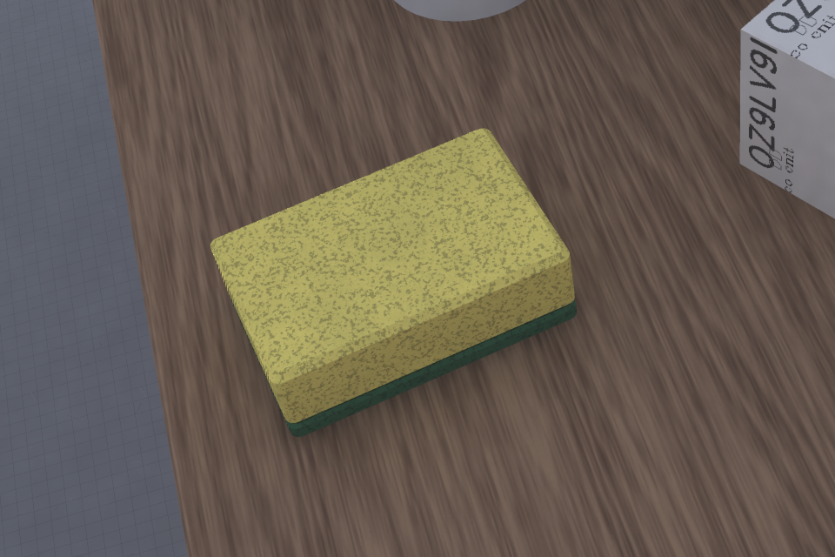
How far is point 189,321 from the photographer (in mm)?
471

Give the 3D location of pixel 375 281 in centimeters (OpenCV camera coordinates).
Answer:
(-1.1, 0.1, 43.3)

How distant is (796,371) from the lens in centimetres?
42.9

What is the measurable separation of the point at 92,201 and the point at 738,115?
1004 mm

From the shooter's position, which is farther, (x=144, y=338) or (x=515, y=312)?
(x=144, y=338)

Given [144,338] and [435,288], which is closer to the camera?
[435,288]

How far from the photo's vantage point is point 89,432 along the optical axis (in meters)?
1.260

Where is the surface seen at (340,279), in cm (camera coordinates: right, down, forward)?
(-2.1, 0.0, 43.5)

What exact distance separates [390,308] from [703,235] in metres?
0.098

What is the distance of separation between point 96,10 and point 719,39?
0.218m

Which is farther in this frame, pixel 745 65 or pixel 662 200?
pixel 662 200

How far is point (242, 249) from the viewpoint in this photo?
447 millimetres

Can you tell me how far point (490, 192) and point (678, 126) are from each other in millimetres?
77

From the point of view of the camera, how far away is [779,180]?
0.466 meters

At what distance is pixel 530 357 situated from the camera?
0.445 metres

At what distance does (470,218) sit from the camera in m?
0.442

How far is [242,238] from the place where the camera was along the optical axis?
1.476 ft

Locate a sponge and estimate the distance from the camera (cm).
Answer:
[395, 279], 43.2 cm
